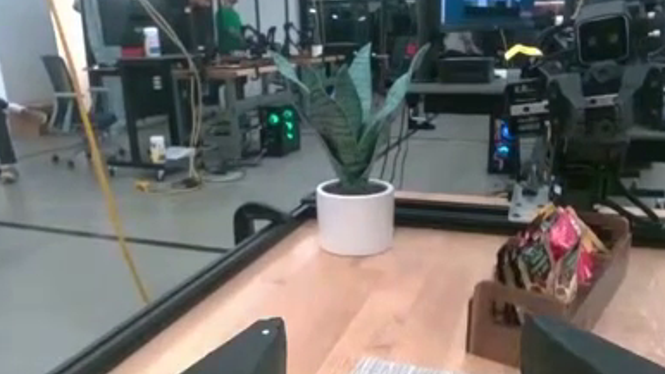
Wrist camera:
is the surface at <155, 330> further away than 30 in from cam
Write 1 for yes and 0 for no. 0
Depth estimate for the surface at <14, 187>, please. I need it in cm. 459.7 cm
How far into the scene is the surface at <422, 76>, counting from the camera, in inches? 52.2 in
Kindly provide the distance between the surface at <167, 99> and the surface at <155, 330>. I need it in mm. 4745 mm
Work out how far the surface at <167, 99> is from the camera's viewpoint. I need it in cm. 497.7 cm
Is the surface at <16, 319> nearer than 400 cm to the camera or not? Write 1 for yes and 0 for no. 1
